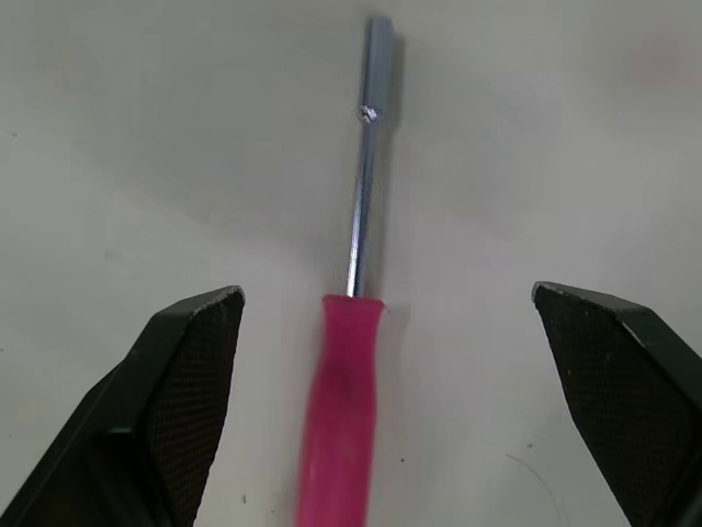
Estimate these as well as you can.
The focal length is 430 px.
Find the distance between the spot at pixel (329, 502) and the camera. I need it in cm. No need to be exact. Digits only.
11

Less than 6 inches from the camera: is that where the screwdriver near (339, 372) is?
yes

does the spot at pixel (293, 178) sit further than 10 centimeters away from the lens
yes

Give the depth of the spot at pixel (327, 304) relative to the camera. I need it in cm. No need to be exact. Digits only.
12

